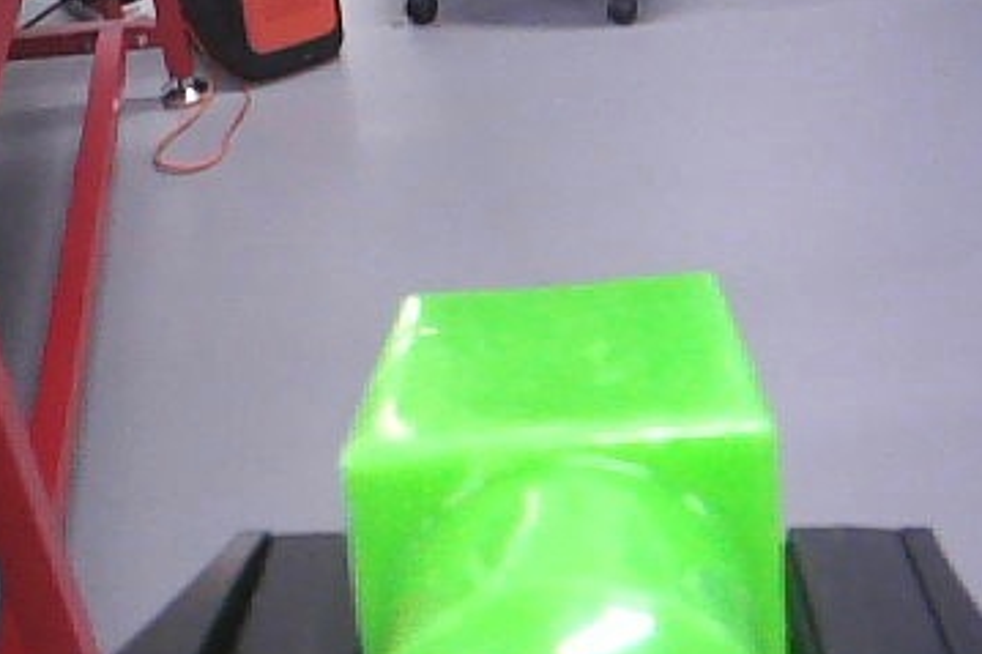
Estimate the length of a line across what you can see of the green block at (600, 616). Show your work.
Actual span ≈ 3.1 cm
Opposite edges: (360, 623), (787, 611)
Span in pixels = √((787 - 360)² + (623 - 611)²) = 427 px
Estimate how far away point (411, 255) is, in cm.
190.8
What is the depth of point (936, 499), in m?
1.528
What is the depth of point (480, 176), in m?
2.064
